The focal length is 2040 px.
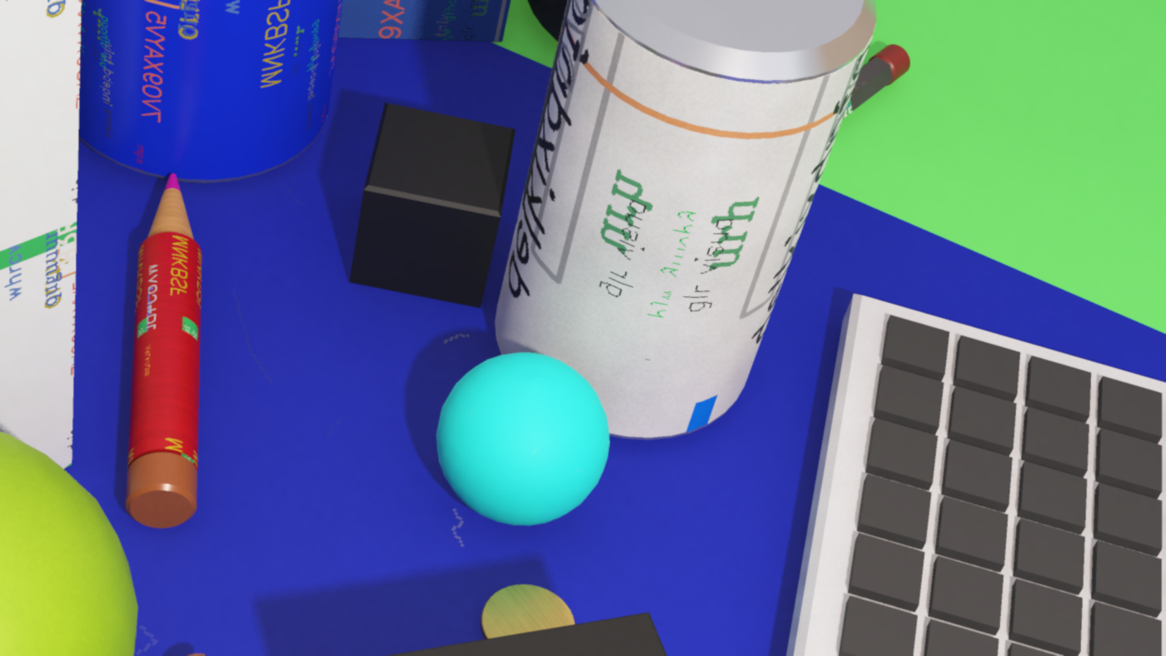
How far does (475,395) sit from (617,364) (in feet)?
0.132

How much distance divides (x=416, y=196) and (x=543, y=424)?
79mm

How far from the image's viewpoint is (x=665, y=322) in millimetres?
469

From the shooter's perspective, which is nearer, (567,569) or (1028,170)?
(567,569)

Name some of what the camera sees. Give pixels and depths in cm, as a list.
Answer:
- marker [166,370]: 46.9 cm
- can [674,194]: 44.1 cm

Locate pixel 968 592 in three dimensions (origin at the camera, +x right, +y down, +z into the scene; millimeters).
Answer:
(88, 61, 467)

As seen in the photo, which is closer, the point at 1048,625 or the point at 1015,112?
the point at 1048,625

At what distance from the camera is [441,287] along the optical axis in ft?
1.704

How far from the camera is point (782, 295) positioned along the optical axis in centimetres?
55.0

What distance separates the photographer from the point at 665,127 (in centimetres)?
42.9

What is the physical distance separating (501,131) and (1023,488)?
158 millimetres

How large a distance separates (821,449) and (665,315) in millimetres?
67

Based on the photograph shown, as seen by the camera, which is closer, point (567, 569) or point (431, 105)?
point (567, 569)

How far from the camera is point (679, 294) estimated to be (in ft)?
1.516

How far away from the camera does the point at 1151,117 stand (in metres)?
0.641

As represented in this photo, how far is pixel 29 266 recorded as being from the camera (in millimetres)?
410

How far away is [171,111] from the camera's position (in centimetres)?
51.4

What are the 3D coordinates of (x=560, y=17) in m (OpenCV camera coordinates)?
(-0.006, -0.091, 0.595)
